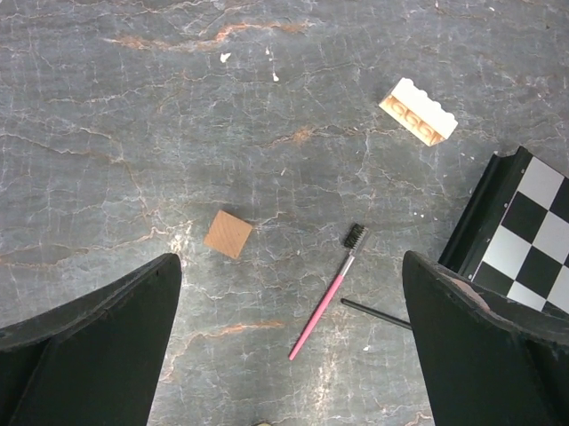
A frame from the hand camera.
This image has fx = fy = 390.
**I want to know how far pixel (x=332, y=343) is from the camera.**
0.340 metres.

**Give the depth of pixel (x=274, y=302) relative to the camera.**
0.335 metres.

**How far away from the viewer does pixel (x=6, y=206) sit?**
0.312 metres.

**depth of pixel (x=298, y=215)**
0.342 metres.

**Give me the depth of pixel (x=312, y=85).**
0.349 metres.

